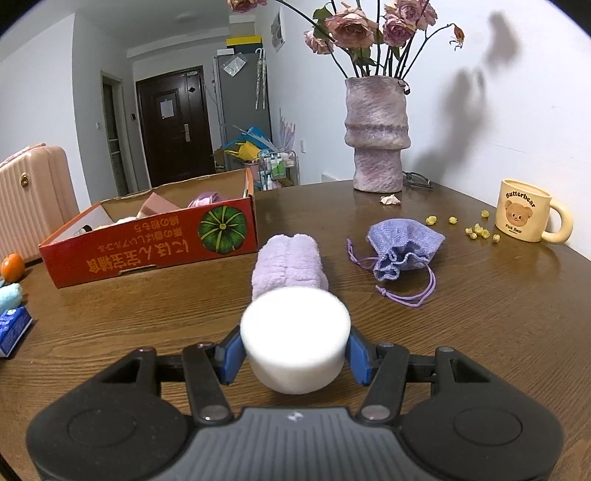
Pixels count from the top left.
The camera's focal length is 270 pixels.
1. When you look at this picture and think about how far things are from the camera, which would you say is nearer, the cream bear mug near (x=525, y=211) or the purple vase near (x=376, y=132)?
That would be the cream bear mug.
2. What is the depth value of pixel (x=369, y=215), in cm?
It's roughly 41.4 cm from the lens.
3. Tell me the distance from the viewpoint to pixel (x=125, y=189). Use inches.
126.3 in from the camera.
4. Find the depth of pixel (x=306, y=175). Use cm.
Pixel (x=306, y=175) sits about 182.2 cm away.
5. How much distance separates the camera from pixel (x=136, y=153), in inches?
Close to 138.1 in.
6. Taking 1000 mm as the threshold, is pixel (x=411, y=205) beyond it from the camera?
No.
